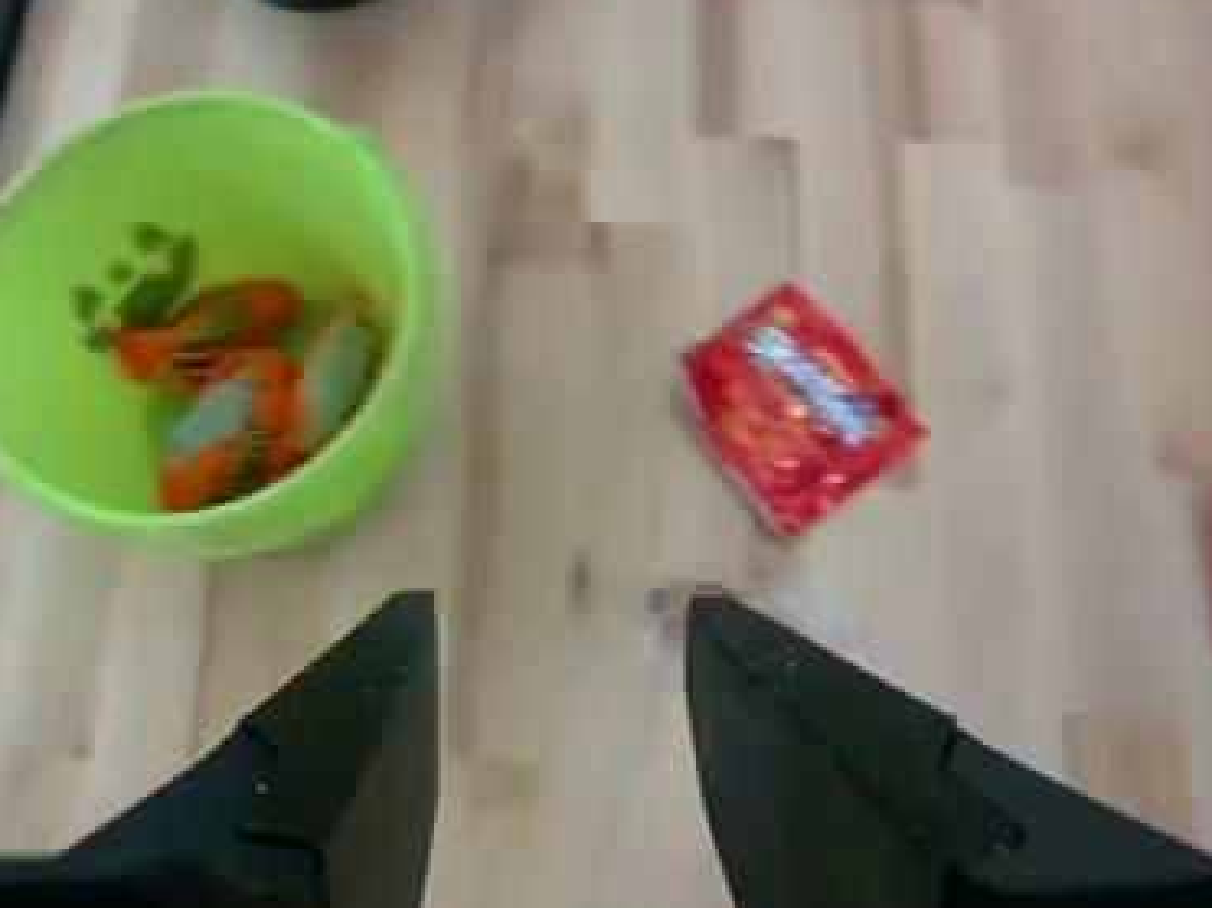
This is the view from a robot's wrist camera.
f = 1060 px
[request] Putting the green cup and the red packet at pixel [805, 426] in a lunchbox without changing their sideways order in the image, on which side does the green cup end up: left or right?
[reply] Left
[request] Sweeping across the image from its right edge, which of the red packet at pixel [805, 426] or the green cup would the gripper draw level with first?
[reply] The red packet
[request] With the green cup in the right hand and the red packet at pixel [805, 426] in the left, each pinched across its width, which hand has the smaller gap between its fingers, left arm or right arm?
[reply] Left arm
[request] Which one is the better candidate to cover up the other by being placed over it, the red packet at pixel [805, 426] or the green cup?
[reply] The green cup
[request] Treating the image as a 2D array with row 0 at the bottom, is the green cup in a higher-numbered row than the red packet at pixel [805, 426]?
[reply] Yes
